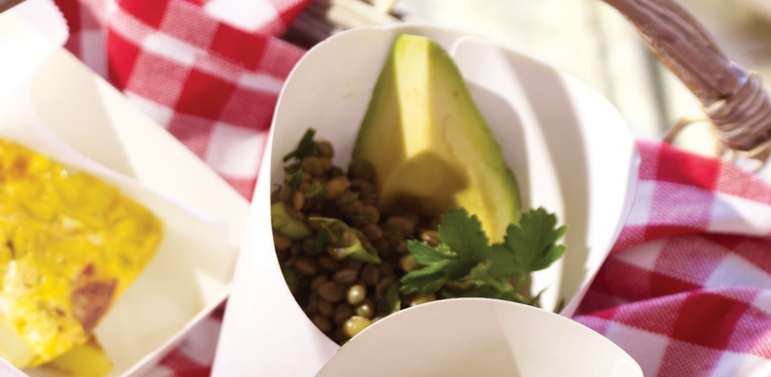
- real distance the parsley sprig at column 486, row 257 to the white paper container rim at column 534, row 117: 6 cm
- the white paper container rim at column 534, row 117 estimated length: 11 cm
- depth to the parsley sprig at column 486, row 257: 24 cm
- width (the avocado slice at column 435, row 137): 4 cm
